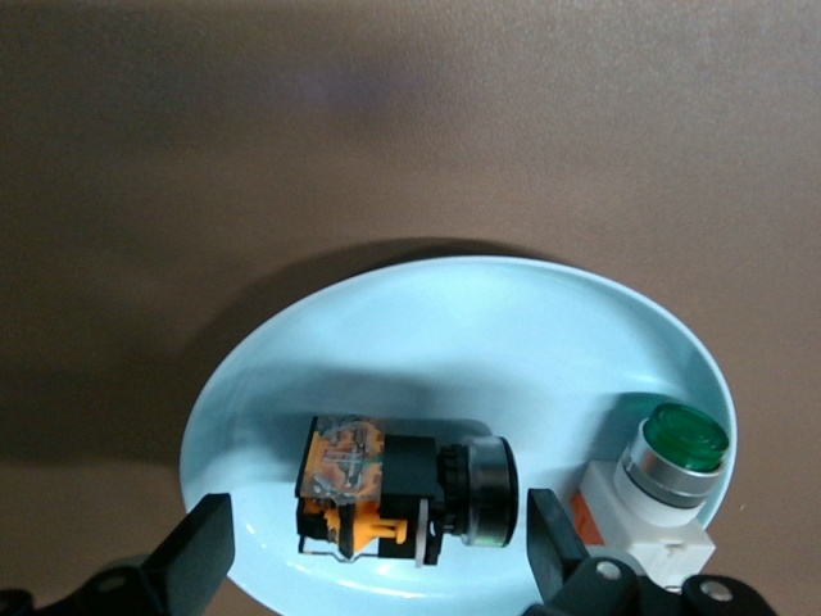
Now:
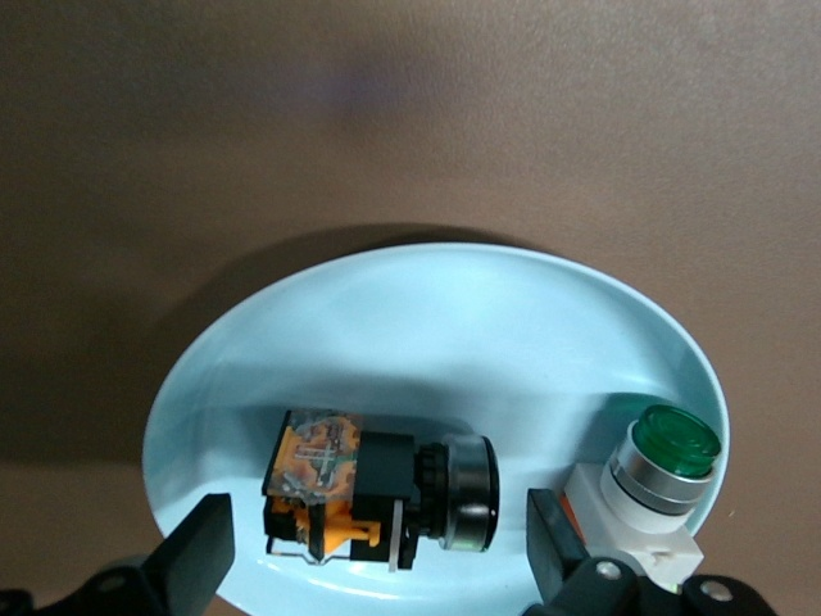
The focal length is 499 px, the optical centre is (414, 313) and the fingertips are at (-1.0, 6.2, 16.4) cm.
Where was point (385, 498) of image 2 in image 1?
[411, 497]
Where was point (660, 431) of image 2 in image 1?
[670, 428]
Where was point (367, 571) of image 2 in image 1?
[393, 571]
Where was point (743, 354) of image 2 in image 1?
[748, 353]
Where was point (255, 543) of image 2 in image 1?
[288, 543]
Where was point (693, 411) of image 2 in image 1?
[701, 408]
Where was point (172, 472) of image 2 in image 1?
[209, 477]
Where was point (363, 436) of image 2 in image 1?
[387, 440]
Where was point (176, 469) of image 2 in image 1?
[212, 474]
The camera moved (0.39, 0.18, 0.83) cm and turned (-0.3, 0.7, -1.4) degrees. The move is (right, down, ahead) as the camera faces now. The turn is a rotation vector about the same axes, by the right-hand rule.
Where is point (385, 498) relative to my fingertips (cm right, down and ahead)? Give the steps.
Same point in image 1: (411, 497)
Lens distortion: small
With the camera's turn undone = (411, 497) rotated by (0.3, -0.7, 1.4) degrees = (400, 494)
Shift in x = 400 - 385 = 15 px
Pixels from centre = 400 - 414 = -14 px
Depth = (focal length × move right - pixels from centre × move ahead) / shift = (499 × 0.39 - (-14) × 0.83) / 15 = (194.61 - (-11.62)) / 15 = 206.23 / 15 = 13.7 cm
Right of the camera = (x - centre x) × depth / focal length = (385 - 414) × 13.7 / 499 = -0.8 cm
Down from the camera = (y - centre y) × depth / focal length = (498 - 313) × 13.7 / 499 = 5.1 cm
From the fingertips = (right, down, depth) - fingertips = (-0.8, 5.1, 13.7) - (-1.0, 6.2, 16.4) = (0.2, -1.1, -2.7) cm
Would the fingertips close on that exact spot? maybe
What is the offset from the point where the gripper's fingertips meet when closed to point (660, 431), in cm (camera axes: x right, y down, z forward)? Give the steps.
Same point in image 1: (670, 428)
Lens distortion: small
With the camera's turn undone = (670, 428) rotated by (0.3, -0.7, 1.4) degrees = (659, 431)
Shift in x = 659 - 660 = -1 px, too small to triangulate
Depth by eye ≈ 15.2 cm
Right of the camera = (x - centre x) × depth / focal length = (660 - 414) × 15.2 / 499 = 7.5 cm
Down from the camera = (y - centre y) × depth / focal length = (431 - 313) × 15.2 / 499 = 3.6 cm
From the fingertips = (right, down, depth) - fingertips = (7.5, 3.6, 15.2) - (-1.0, 6.2, 16.4) = (8.5, -2.6, -1.2) cm
Would the fingertips close on that exact spot? no
